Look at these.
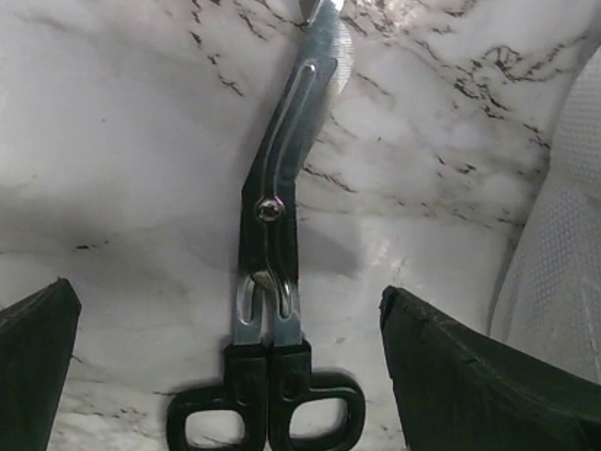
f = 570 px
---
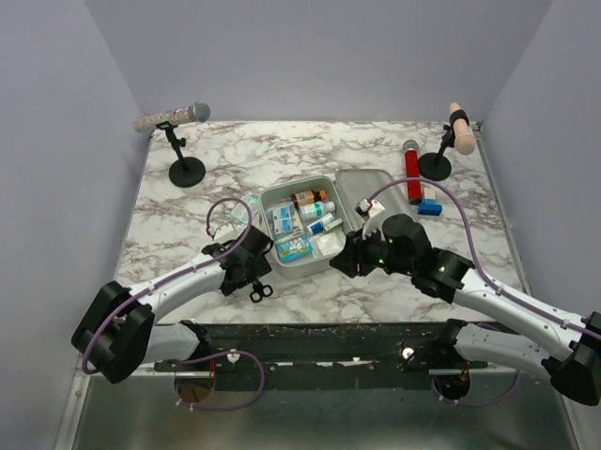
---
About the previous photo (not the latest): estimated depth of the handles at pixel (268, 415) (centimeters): 17.5
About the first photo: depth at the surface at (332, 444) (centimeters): 18.7
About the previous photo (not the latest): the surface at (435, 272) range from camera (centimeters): 17.0
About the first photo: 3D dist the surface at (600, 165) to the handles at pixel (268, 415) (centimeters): 11.5
